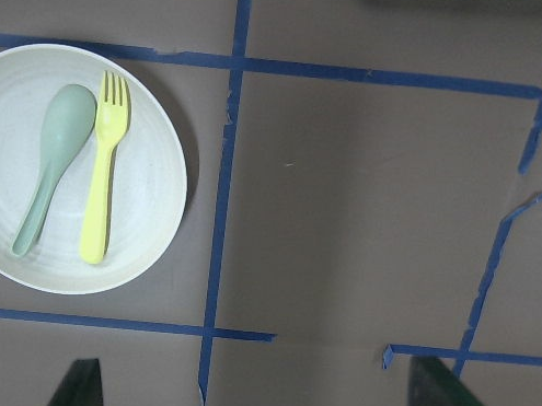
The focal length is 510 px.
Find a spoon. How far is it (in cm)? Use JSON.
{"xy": [54, 163], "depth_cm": 40.7}
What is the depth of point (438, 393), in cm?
12.4
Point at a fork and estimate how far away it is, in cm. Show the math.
Location: (100, 170)
Endpoints: (94, 263), (118, 74)
Size in pixels = sqrt((118 - 94)^2 + (263 - 74)^2) = 191 px
True size: about 15.5 cm
Depth = focal length * true size / size in pixels = 510 * 15.5 / 191 = 41.4 cm
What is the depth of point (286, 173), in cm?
41.7
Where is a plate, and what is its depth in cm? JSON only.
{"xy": [149, 186], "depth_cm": 42.4}
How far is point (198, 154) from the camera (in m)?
0.415
